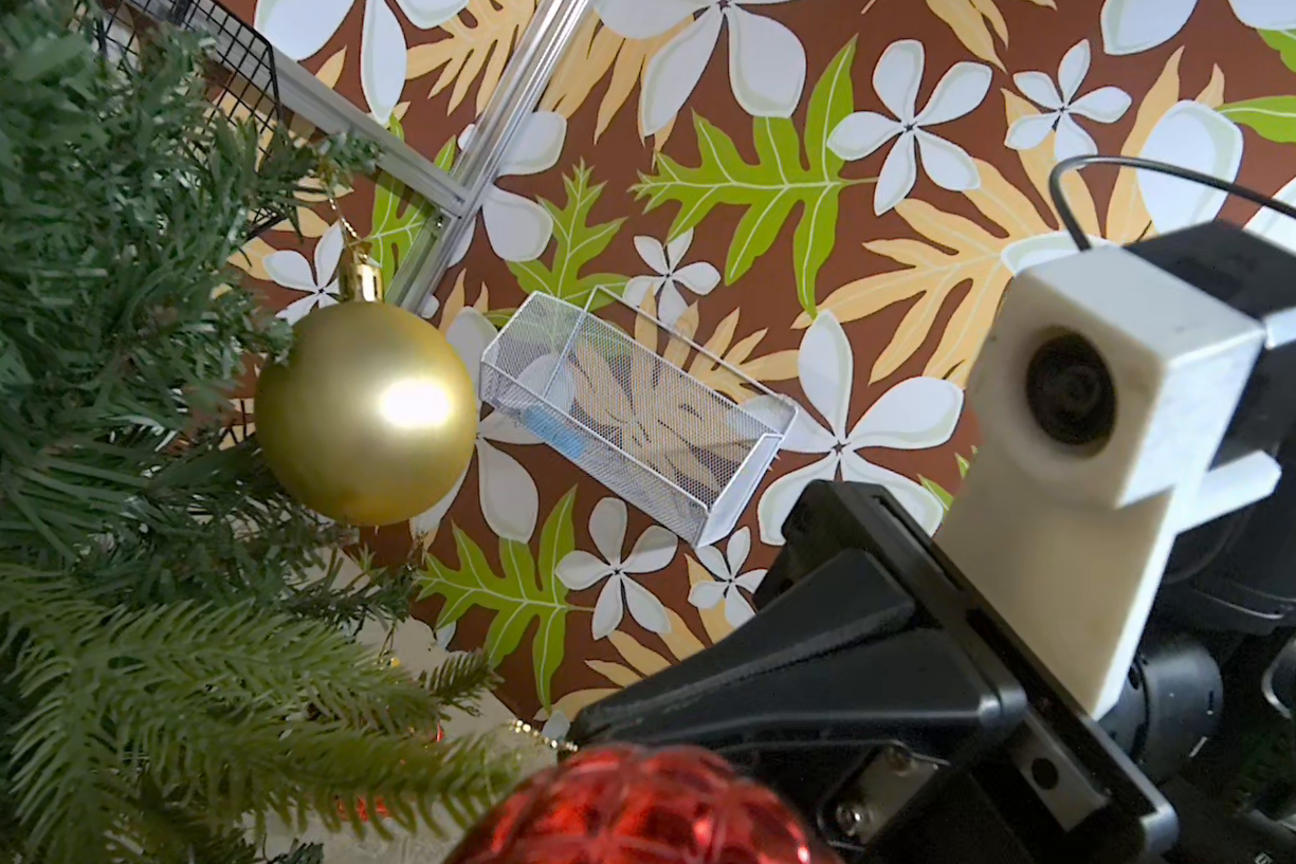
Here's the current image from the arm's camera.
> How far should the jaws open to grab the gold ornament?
2.1 in.
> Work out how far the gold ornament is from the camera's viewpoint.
7.0 in.
